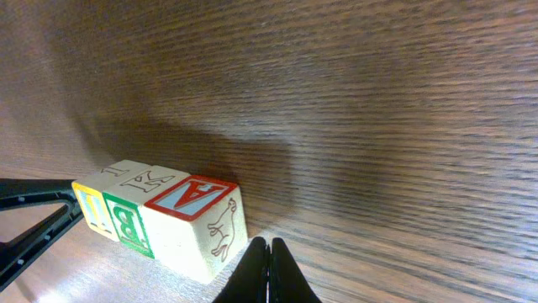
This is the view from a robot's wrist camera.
[request] How broad is the block at [193, 215]? Use m. Roughly is fine.
[reply] about 0.04 meters
[request] What distance is the block at [193, 215] from the camera at? Use m. Roughly is fine.
[reply] about 0.10 meters
